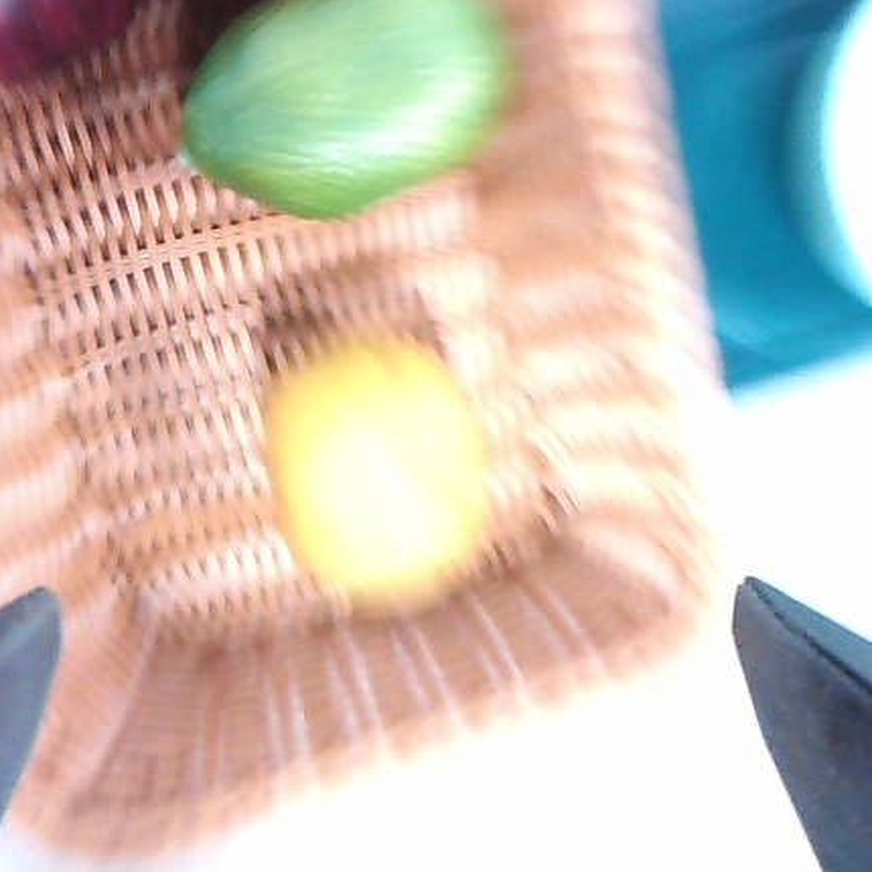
Test item: indicate whether the green fruit seen at (343,82) is located left or right of the gripper.
(a) left
(b) right
a
What is the depth gap between the gripper fingertips and the green fruit seen at (343,82), along the approach direction only?
(a) 26.0 cm
(b) 12.9 cm
b
Up-down offset from the TCP line to the green fruit seen at (343,82), per the wrist camera?
(a) up by 6.2 cm
(b) down by 6.2 cm
a
